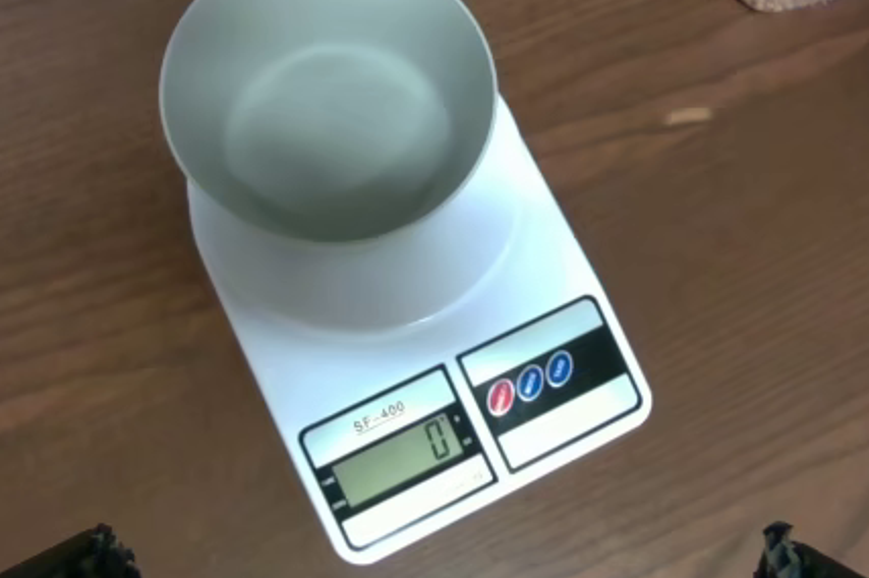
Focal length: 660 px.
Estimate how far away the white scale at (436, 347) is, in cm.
28.6
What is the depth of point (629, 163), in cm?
33.2
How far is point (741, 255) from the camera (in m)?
0.327
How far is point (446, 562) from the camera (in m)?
0.288
